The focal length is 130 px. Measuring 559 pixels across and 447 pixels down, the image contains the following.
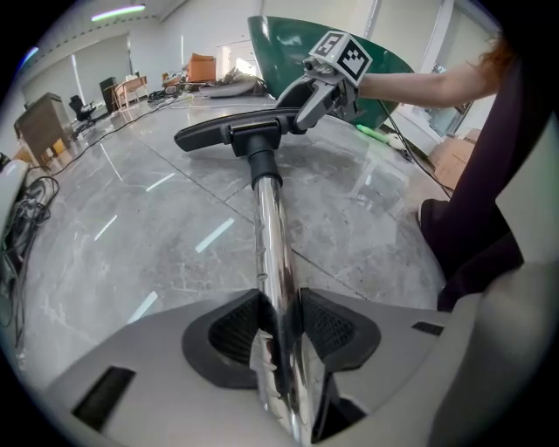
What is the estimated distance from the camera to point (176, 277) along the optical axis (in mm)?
106

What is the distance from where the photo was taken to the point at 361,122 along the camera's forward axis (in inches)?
25.70

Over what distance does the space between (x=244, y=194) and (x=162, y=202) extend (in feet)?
0.392

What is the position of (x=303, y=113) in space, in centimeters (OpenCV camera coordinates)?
(3.9, -17.9, 17.1)

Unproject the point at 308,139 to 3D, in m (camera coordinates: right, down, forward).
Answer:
(0.086, -0.254, 0.339)

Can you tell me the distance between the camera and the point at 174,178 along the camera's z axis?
0.575 ft

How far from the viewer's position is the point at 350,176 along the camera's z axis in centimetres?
25.9

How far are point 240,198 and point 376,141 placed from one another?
0.917m

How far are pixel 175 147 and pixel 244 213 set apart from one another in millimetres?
258

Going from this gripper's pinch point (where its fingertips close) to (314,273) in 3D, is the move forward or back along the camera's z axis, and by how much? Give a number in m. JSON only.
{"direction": "forward", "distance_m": 0.022}

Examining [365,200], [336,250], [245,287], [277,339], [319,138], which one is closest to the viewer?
[277,339]

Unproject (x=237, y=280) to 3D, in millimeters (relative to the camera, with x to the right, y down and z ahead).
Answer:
(-39, 51, 116)

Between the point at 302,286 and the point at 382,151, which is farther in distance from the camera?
the point at 382,151

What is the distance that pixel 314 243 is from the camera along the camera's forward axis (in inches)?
5.99

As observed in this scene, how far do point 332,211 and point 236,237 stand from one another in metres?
0.138

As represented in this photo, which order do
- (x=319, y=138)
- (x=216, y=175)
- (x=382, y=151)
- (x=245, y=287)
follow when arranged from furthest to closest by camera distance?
(x=382, y=151)
(x=319, y=138)
(x=216, y=175)
(x=245, y=287)

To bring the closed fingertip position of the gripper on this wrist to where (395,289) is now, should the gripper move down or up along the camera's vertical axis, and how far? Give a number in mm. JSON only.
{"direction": "down", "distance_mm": 31}

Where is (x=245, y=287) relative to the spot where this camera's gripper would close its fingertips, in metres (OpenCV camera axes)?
(-0.038, 0.003, 0.003)

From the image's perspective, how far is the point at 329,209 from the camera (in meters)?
0.188

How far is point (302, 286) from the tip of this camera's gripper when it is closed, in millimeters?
20

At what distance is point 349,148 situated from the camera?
37.2 cm

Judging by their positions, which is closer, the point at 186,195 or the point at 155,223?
the point at 155,223

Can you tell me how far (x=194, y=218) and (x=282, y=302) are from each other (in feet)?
0.441

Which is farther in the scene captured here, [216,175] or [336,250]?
[216,175]

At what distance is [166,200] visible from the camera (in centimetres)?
15.0

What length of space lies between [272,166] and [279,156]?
12.4 centimetres

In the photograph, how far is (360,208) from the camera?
0.205 m
